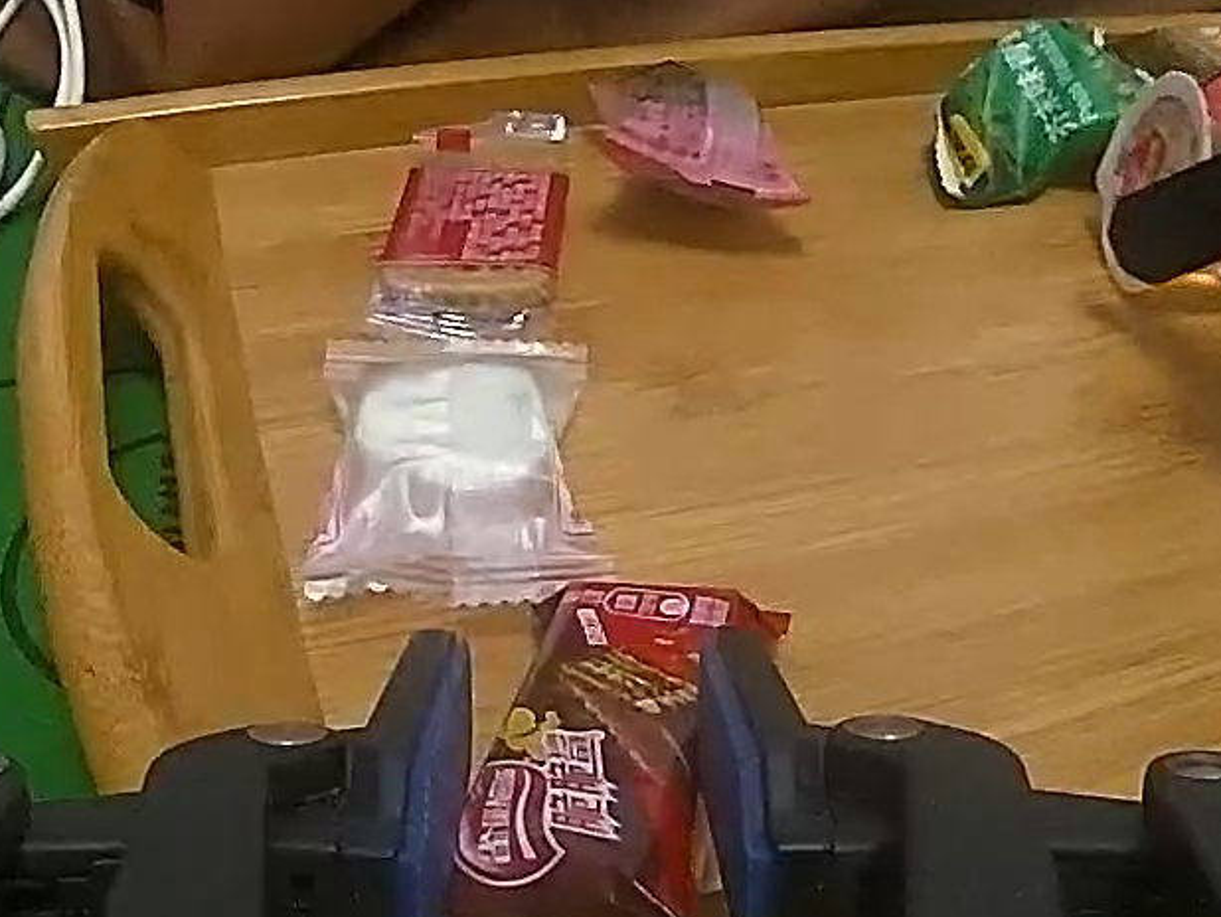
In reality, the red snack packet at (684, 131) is forty-three millimetres wide.
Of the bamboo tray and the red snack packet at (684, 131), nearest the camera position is the bamboo tray.
